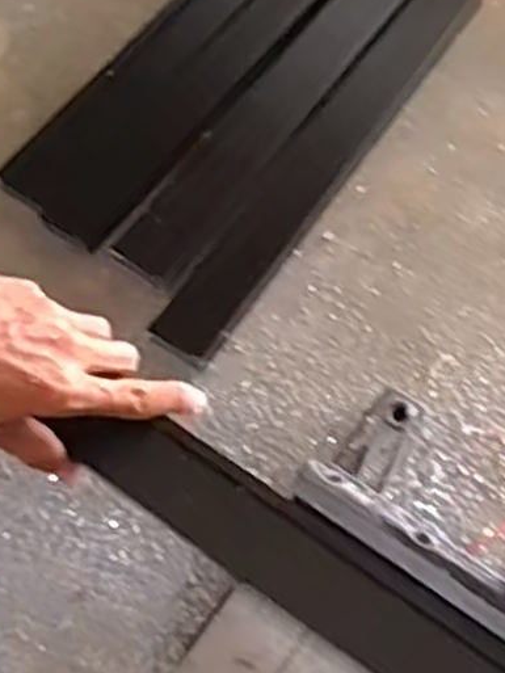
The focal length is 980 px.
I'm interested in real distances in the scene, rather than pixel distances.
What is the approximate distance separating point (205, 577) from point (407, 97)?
375 mm

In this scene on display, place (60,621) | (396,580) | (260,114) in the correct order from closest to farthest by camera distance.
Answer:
(396,580) → (60,621) → (260,114)

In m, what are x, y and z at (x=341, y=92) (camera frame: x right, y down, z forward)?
(0.066, -0.181, 0.719)

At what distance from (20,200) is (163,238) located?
0.345 feet

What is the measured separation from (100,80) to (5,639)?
0.393 metres

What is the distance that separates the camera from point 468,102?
2.363 feet

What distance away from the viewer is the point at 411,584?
19.08 inches

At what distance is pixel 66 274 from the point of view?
668 millimetres

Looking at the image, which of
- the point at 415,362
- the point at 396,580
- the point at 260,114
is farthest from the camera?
the point at 260,114

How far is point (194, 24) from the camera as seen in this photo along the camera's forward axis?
0.742 metres

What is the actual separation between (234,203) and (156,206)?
0.054 meters

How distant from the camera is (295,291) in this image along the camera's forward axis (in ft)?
2.168

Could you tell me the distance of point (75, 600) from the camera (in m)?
0.577

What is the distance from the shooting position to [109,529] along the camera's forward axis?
594mm

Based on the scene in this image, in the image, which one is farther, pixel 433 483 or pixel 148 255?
pixel 148 255

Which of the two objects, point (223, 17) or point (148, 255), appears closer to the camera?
point (148, 255)

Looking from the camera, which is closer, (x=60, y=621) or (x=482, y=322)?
(x=60, y=621)

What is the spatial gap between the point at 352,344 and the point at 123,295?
15.7cm

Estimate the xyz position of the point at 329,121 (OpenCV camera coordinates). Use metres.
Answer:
(0.057, -0.157, 0.708)

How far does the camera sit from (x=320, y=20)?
29.15 inches

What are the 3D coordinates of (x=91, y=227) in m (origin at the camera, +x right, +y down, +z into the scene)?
(-0.111, -0.075, 0.671)

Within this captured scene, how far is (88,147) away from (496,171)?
11.55 inches

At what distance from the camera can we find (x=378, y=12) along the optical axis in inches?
29.28
